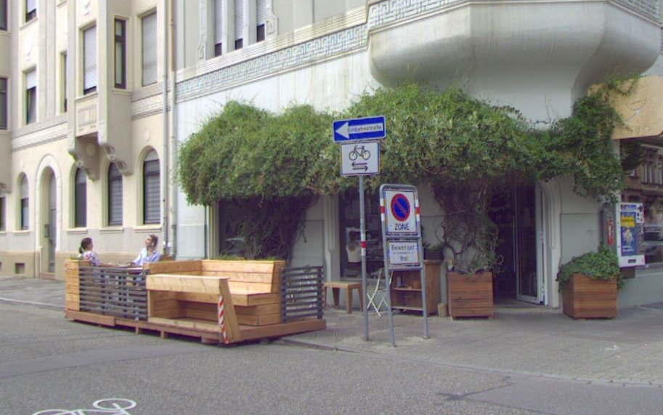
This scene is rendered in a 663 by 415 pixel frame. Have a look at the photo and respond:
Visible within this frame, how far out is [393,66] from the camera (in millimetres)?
12241

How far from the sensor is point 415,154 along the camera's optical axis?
1097 cm

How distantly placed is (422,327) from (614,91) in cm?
465

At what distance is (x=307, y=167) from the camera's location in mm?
13116

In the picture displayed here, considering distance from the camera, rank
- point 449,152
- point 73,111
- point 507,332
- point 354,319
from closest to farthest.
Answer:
point 507,332 < point 449,152 < point 354,319 < point 73,111

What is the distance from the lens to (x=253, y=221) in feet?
49.0

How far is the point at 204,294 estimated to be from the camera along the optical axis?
36.3ft

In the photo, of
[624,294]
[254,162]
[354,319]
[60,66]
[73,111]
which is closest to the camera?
[354,319]

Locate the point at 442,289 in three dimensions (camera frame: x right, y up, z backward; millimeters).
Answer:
(1826, -1306, -12044)

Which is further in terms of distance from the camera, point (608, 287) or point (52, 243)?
point (52, 243)

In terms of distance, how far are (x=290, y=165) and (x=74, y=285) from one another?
4.56m

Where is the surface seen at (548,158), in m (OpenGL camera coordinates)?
(3.33, 0.74, -11.32)

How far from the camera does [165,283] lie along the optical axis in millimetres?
10846

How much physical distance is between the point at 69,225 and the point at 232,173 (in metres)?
11.0

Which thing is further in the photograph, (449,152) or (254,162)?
(254,162)

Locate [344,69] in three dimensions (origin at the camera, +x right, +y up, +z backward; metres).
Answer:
(0.24, 2.55, -13.89)

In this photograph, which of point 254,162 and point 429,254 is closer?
point 429,254

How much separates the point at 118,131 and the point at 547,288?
40.4ft

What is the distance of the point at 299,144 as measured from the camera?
13170 mm

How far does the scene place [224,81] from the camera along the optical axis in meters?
16.8

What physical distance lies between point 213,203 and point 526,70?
8523 millimetres

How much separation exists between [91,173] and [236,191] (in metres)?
9.17

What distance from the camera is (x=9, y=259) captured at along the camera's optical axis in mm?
26366
